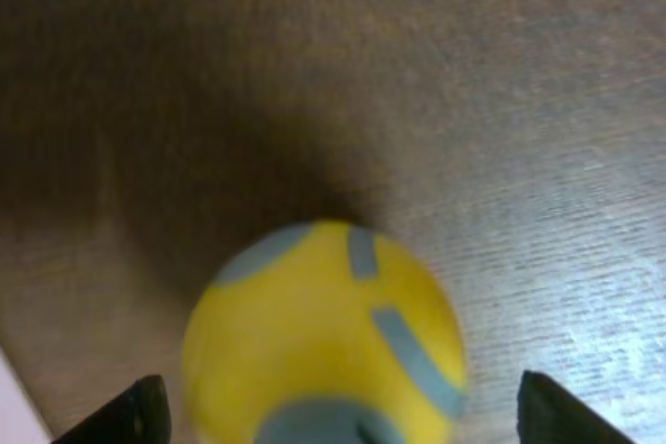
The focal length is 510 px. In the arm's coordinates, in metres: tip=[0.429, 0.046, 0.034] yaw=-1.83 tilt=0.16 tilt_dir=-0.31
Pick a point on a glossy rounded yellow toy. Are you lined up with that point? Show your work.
Glossy rounded yellow toy: at (325, 372)
Where the gripper would land: (329, 403)
Error right in the picture: about -0.001 m
Error up in the picture: about 0.014 m
Picture right, in the arm's axes = (cos(yaw), sin(yaw)) = (cos(-1.83), sin(-1.83)) = (-0.256, -0.967)
Picture up, in the arm's axes = (-sin(yaw), cos(yaw)) = (0.967, -0.256)
Move = error right * picture right + error up * picture up = -0.001 * (-0.256, -0.967) + 0.014 * (0.967, -0.256) = (0.014, -0.003) m
New position = tip + move = (0.429, 0.046) + (0.014, -0.003) = (0.443, 0.043) m
Distance to move = sqrt(0.014^2 + (-0.003)^2) = 0.014 m
Lined up (within 0.02 m)? 0.014 < 0.02, so yes
